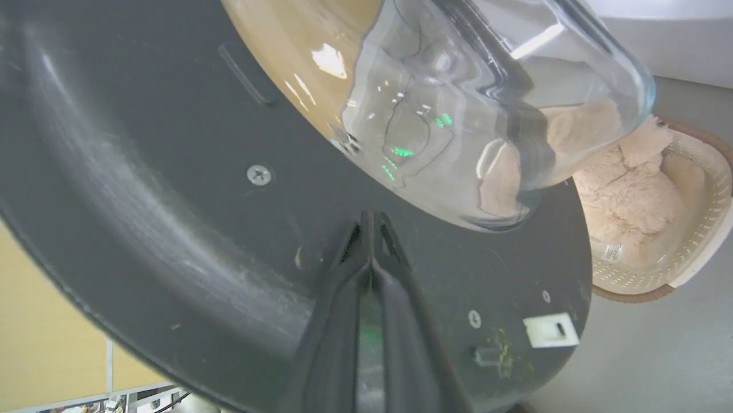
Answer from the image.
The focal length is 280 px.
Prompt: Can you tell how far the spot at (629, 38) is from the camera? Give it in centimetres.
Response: 34.7 cm

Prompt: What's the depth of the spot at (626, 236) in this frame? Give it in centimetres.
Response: 38.5 cm

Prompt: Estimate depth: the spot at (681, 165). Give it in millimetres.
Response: 357 mm

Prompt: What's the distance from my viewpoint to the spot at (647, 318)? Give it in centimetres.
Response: 42.3 cm

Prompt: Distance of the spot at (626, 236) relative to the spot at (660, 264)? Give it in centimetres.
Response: 5.3 cm

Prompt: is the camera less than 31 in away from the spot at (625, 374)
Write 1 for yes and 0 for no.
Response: 1

